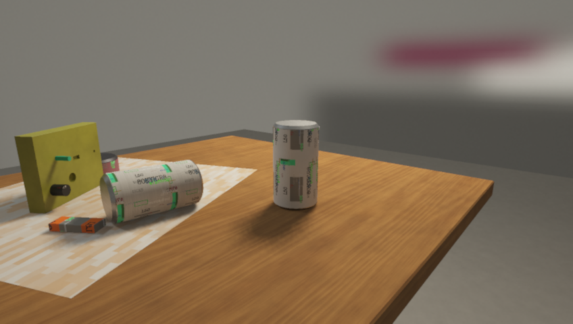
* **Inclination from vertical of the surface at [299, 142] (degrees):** 0
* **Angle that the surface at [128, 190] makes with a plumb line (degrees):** 27
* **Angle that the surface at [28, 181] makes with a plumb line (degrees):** 0
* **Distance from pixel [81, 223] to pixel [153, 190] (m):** 0.092
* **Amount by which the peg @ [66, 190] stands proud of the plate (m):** 0.019
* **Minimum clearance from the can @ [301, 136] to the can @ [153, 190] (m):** 0.101
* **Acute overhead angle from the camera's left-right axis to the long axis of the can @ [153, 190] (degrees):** 40
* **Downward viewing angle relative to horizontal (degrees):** 15
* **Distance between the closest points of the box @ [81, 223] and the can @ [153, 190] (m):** 0.005
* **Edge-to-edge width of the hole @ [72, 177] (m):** 0.015
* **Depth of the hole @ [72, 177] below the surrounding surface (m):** 0.005
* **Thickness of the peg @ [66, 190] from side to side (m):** 0.017
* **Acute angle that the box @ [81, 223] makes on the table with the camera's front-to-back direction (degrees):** 84
